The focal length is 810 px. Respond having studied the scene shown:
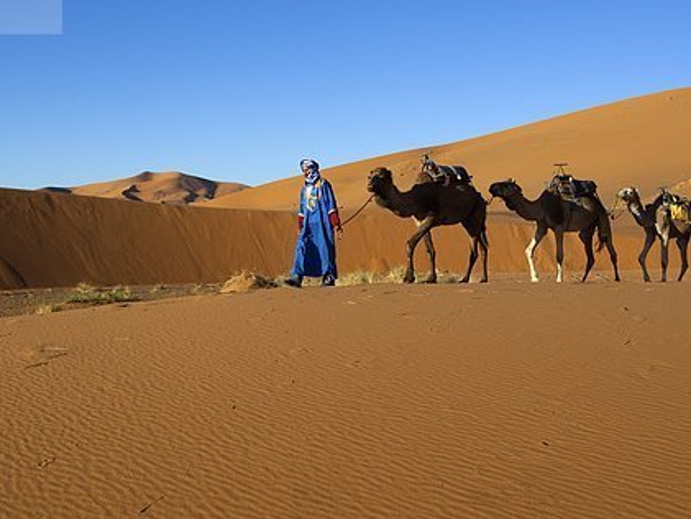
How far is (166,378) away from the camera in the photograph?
5.99 meters

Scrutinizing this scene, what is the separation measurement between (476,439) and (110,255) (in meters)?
24.4

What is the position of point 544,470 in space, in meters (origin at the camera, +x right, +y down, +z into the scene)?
(0.99, 1.05, 4.13)

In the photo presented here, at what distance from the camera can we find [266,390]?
5650 mm

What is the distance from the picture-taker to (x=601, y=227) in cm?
1728

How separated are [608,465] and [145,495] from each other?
7.56ft

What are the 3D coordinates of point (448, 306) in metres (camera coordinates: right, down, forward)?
(1.14, 0.52, 9.12)

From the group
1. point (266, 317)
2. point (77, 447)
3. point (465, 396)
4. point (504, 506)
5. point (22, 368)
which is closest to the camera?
point (504, 506)

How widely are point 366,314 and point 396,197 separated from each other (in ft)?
14.7

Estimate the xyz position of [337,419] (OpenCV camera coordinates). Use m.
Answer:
(-0.05, 0.97, 4.95)

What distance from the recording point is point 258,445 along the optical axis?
452 cm

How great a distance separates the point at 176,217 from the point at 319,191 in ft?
58.9

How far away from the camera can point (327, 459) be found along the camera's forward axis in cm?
430

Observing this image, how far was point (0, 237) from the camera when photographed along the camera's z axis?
81.9ft

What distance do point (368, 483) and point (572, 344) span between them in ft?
11.9

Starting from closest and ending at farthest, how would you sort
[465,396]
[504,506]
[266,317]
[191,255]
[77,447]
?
[504,506]
[77,447]
[465,396]
[266,317]
[191,255]

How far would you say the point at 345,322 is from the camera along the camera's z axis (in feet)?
26.3

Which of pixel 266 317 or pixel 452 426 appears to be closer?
pixel 452 426

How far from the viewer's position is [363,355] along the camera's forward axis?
659 cm

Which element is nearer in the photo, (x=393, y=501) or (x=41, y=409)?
(x=393, y=501)

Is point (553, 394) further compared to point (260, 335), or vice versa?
point (260, 335)

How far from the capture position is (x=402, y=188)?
5437 centimetres

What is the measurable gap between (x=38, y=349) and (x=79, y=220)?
71.3 ft
